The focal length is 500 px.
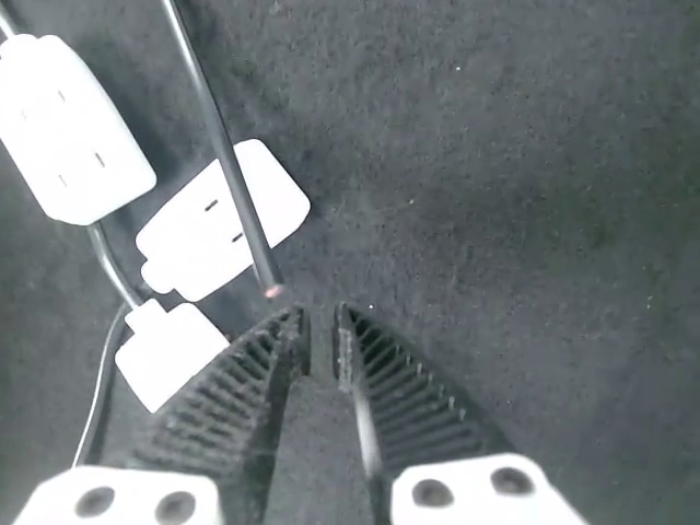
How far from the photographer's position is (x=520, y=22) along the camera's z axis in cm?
14.8

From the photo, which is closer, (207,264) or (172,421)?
(172,421)

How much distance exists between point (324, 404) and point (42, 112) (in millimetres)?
129

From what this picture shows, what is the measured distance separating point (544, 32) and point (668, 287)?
3.63 inches

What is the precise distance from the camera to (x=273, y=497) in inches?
7.53

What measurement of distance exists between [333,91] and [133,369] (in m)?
0.109

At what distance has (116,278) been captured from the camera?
0.166 meters

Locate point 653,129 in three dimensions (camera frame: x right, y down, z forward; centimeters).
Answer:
(9.5, -3.9, 15.3)

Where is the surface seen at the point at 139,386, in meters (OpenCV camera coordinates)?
(-0.067, 0.043, 0.162)

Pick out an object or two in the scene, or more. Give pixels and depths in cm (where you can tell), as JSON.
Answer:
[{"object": "longer socket strip", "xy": [66, 131], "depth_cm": 13.9}, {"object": "small white connector", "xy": [165, 350], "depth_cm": 15.9}, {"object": "two-slot socket", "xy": [209, 224], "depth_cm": 14.7}, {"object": "dark cable", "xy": [220, 143]}]

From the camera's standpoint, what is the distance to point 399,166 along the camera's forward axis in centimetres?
16.0

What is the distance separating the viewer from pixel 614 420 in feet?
0.581

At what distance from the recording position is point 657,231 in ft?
0.527

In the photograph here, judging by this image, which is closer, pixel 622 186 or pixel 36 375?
pixel 622 186

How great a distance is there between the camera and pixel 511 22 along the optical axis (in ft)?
0.487

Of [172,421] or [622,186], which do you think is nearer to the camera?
[172,421]

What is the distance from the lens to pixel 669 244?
0.161 metres
